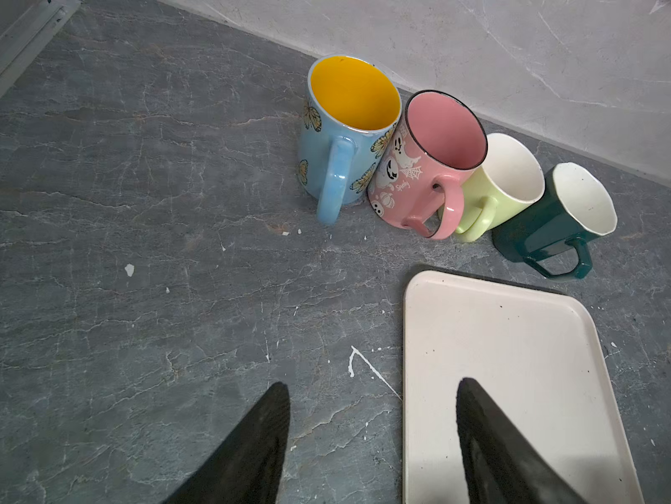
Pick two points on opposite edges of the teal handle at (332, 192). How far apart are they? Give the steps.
True span ≈ 7.4 cm
Opposite edges: (326, 224), (345, 137)
Span in pixels = √((345 − 326)² + (224 − 137)²) = 89 px
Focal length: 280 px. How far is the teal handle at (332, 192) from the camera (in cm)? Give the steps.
Depth = focal length × true span / span in pixels = 280 × 7.4 / 89 = 23.3 cm
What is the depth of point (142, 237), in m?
0.25
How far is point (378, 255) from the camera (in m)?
0.32
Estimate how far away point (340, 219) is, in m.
0.32
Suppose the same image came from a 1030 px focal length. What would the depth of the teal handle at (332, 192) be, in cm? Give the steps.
Depth = focal length × true span / span in pixels = 1030 × 7.4 / 89 = 85.6 cm
